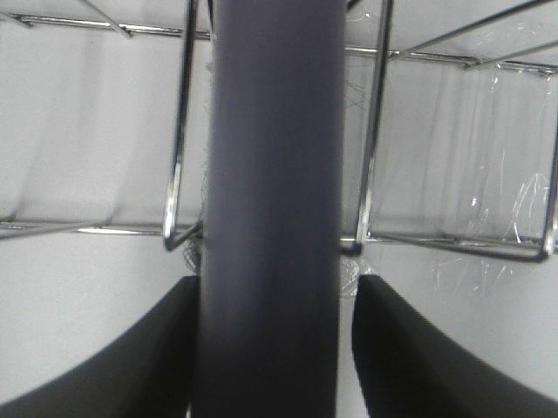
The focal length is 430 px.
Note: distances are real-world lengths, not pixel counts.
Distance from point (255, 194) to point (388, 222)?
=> About 0.125 meters
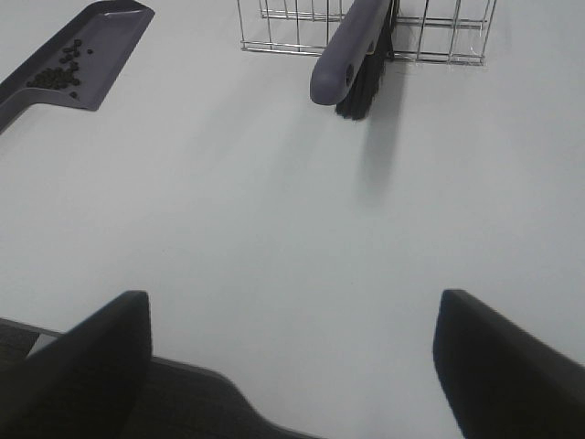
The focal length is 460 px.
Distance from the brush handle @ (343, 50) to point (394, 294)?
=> About 0.192 meters
